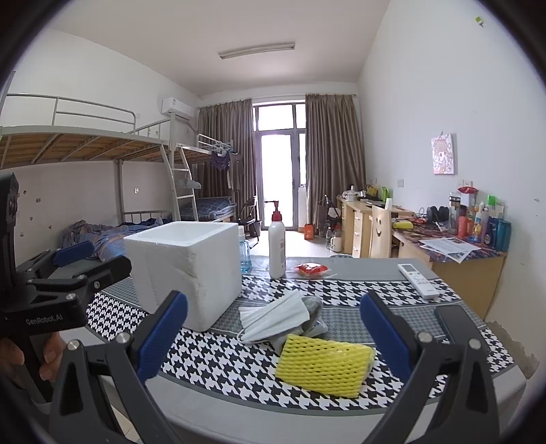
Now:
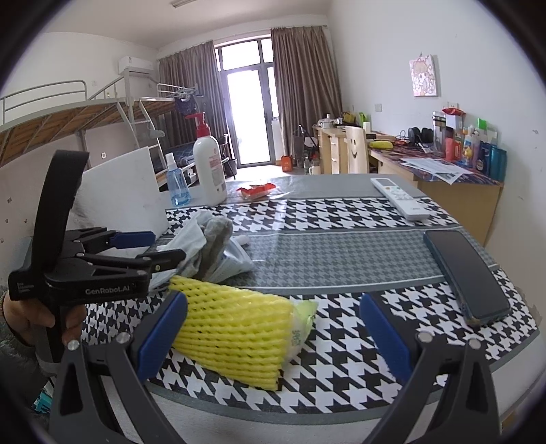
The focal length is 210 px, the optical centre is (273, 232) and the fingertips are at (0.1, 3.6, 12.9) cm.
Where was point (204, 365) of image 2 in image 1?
[310, 388]
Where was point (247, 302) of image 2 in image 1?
[346, 349]
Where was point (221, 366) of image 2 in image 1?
[325, 386]
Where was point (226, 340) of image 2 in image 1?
[331, 371]
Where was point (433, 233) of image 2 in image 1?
[441, 307]
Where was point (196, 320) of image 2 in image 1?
[309, 361]
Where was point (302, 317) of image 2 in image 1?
[372, 357]
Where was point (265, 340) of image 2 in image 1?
[356, 369]
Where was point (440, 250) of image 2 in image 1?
[444, 319]
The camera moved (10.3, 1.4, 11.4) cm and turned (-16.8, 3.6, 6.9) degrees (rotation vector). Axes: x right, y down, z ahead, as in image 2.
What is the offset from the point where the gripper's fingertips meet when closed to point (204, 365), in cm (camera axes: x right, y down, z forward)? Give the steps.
Same point in image 1: (310, 388)
Lens distortion: too large to triangulate
Depth ≈ 13.2 cm
Right of the camera ≈ -5.3 cm
Down from the camera ≈ 10.2 cm
From the fingertips = (right, down, depth) - fingertips = (-5.3, 10.2, 13.2) - (0.1, 3.6, 12.9) = (-5.4, 6.6, 0.3) cm
Would the fingertips close on that exact spot? no
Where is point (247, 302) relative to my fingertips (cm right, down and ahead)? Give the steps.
Same point in image 1: (346, 349)
Lens distortion: too large to triangulate
Depth ≈ 13.5 cm
Right of the camera ≈ -1.7 cm
Down from the camera ≈ 4.7 cm
From the fingertips = (right, down, depth) - fingertips = (-1.7, 4.7, 13.5) - (0.1, 3.6, 12.9) = (-1.8, 1.1, 0.6) cm
Would the fingertips close on that exact spot? maybe
